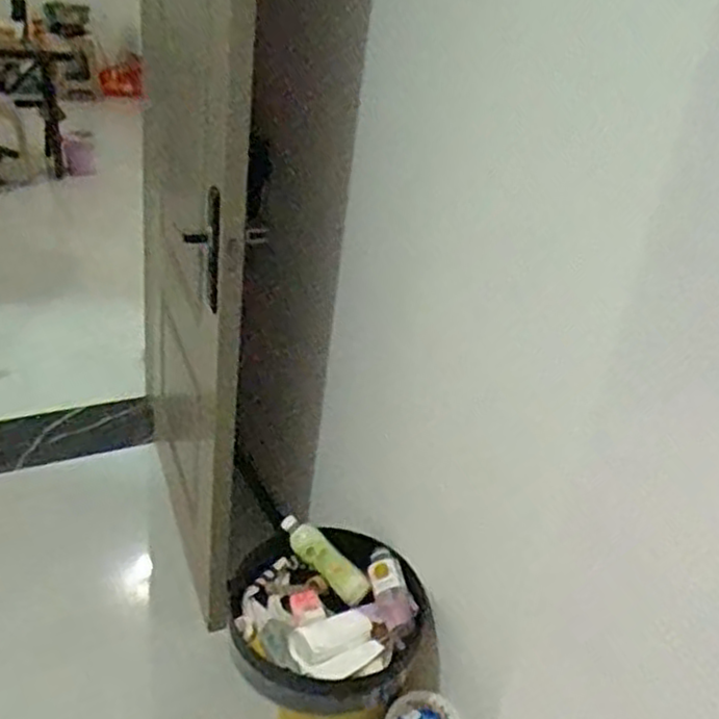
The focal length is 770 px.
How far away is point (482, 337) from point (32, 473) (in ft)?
3.46

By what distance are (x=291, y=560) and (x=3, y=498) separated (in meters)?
0.74

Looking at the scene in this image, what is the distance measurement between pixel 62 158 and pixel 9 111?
1.015ft

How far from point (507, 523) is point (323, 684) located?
779 mm

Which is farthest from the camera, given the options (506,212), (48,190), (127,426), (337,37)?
(48,190)

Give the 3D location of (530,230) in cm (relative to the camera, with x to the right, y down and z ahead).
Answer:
(32.9, -24.9, 147.2)

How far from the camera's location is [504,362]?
1.69 m

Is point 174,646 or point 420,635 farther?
point 174,646

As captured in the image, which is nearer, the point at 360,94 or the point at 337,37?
the point at 337,37

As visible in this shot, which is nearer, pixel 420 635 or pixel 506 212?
pixel 420 635

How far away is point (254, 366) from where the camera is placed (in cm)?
151.4

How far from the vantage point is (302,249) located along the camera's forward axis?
1314 mm

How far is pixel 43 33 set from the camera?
1748 millimetres

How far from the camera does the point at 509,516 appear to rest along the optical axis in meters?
1.83

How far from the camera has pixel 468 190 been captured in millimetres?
1477

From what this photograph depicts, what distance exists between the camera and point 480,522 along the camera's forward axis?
72.93 inches

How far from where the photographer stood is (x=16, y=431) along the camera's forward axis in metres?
1.82

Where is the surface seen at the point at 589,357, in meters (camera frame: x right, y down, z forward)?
(0.478, -0.004, 1.587)

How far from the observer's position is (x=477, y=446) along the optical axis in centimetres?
180.1

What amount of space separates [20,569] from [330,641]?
79.5cm

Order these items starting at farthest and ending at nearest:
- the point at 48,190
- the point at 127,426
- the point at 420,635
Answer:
the point at 48,190 → the point at 127,426 → the point at 420,635

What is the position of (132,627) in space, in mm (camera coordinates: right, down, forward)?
(-478, 566, 1646)

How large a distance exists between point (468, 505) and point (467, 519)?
0.143ft
